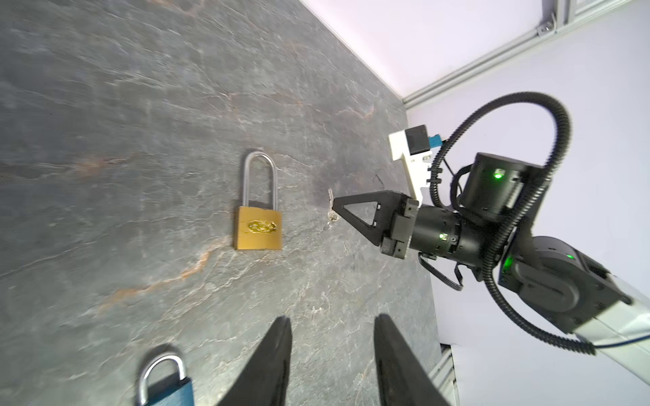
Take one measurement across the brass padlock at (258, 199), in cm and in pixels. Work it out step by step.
Actual span ≈ 11.7 cm
Edges: (258, 151), (258, 249)
Span in pixels = 249 − 151 = 98 px
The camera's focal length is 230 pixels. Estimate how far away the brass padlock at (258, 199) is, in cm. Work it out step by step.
Distance from the camera = focal length × actual span ÷ span in pixels = 230 × 11.7 ÷ 98 = 27.5 cm
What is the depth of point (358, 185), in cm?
45.7
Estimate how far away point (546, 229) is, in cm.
54.8
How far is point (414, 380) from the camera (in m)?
0.06
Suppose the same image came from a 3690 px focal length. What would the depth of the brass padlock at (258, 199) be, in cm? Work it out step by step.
Distance from the camera = focal length × actual span ÷ span in pixels = 3690 × 11.7 ÷ 98 = 440.5 cm
